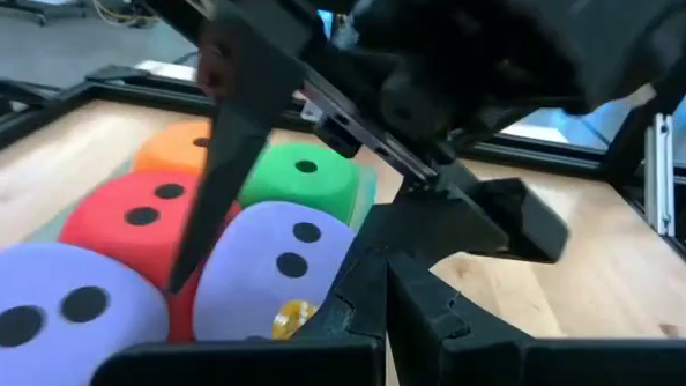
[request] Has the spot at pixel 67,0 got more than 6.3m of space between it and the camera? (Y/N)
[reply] N
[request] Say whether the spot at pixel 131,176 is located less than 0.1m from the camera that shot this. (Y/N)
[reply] N
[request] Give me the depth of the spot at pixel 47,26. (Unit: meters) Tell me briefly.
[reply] 3.368m or so.
